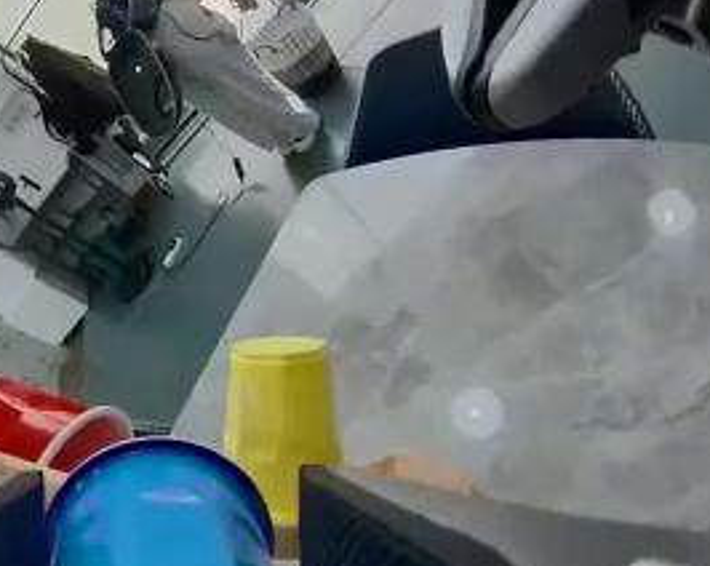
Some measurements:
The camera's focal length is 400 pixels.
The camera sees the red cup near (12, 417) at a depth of 12.0 centimetres.
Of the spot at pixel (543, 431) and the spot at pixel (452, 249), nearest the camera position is the spot at pixel (543, 431).
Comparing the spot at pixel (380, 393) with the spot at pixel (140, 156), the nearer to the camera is the spot at pixel (380, 393).
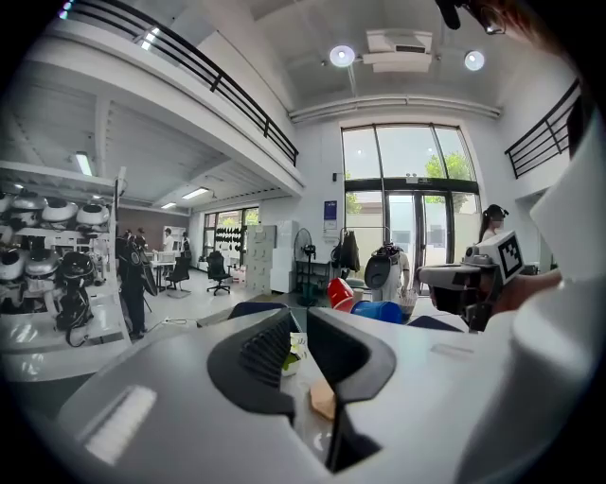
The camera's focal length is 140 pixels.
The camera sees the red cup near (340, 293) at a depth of 31.4 centimetres.
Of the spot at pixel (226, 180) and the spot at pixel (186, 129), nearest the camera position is the spot at pixel (186, 129).
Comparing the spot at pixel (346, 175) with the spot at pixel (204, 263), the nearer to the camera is the spot at pixel (346, 175).
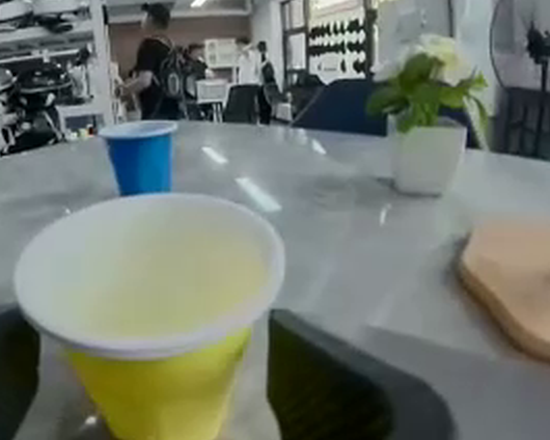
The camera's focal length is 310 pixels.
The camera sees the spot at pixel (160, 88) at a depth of 184.7 centimetres.
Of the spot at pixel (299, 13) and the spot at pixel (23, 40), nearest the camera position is the spot at pixel (23, 40).
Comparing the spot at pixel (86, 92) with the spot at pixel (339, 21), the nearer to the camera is the spot at pixel (86, 92).
